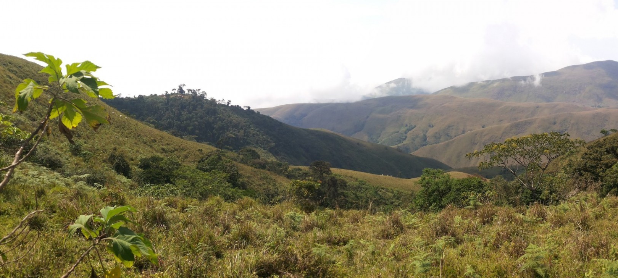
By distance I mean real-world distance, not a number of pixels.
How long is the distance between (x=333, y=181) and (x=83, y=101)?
4376 cm

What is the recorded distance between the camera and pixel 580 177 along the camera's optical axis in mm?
21437

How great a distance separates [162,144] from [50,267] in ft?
154

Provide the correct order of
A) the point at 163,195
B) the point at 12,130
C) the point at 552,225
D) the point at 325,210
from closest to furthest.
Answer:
1. the point at 12,130
2. the point at 552,225
3. the point at 325,210
4. the point at 163,195

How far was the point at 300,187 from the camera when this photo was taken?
28.0 metres

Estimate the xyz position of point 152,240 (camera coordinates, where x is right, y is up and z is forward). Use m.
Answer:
(-2.47, -1.60, 4.84)

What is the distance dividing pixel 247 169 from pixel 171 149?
1330cm

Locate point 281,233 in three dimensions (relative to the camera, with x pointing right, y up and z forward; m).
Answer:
(-0.50, -1.72, 5.65)

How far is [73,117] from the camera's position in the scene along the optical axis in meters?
1.46

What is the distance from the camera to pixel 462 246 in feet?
18.2

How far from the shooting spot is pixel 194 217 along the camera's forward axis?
6.27 m

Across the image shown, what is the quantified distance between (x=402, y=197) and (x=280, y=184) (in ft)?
71.1

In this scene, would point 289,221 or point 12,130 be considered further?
point 289,221

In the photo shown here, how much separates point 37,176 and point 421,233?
10.5m

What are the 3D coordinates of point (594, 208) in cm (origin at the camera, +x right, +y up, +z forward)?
(665, -162, 751)

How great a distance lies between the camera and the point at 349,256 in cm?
536

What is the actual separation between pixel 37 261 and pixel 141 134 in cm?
4634

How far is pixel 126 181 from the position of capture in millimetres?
20138

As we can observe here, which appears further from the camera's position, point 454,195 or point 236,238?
point 454,195

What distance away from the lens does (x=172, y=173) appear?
97.9ft

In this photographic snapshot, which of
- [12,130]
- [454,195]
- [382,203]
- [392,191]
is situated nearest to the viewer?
[12,130]

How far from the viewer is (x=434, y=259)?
4.79 m
